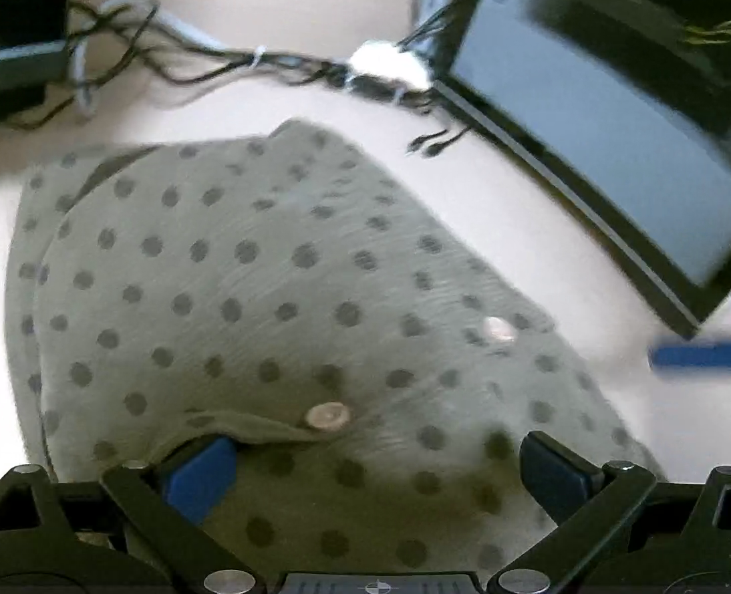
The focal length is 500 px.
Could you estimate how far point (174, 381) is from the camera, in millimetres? Somewhere near 174 millimetres.
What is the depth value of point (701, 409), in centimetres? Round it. Depth: 29 centimetres.
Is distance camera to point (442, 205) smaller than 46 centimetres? Yes
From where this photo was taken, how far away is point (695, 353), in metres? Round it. I'd estimate 0.19 metres.
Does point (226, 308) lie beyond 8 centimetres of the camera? Yes
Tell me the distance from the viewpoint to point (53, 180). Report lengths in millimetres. Somewhere near 236 millimetres.
